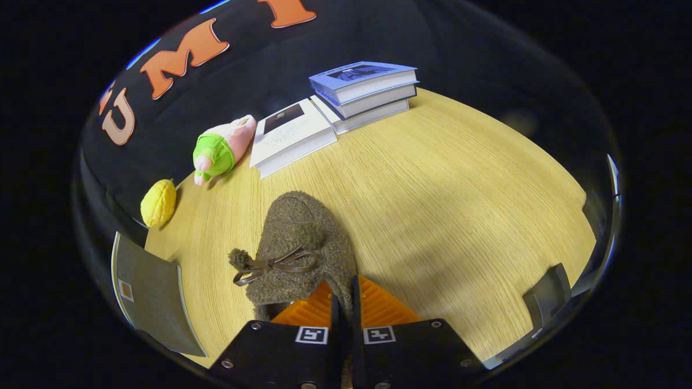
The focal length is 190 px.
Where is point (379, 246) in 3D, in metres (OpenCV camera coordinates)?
(0.034, 0.061, 0.183)

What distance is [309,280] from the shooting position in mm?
113

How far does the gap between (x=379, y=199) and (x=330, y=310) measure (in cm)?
15.7

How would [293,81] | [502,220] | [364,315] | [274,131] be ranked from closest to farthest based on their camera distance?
1. [364,315]
2. [502,220]
3. [274,131]
4. [293,81]

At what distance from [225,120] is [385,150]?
635 millimetres

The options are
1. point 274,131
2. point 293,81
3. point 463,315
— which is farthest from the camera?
point 293,81

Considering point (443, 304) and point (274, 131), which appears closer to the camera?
point (443, 304)

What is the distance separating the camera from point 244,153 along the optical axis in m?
0.413

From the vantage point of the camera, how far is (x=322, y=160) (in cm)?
29.9

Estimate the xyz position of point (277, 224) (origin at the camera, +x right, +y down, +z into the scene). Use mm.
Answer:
(-61, 30, 158)

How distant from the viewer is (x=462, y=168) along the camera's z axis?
0.207 metres

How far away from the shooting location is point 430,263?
15.4cm

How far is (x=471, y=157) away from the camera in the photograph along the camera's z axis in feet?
0.695

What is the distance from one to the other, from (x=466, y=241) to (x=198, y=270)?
42.3 cm

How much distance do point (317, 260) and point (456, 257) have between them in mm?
129

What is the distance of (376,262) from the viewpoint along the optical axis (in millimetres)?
173

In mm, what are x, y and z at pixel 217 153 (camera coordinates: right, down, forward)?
(-270, -102, 324)

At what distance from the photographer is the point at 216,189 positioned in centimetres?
36.9

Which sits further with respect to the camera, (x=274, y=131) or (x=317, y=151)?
(x=274, y=131)

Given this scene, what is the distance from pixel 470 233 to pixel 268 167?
0.324 m

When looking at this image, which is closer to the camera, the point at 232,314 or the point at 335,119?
the point at 232,314

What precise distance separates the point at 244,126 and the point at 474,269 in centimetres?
48.6

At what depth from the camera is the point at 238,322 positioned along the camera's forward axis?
16.2 cm
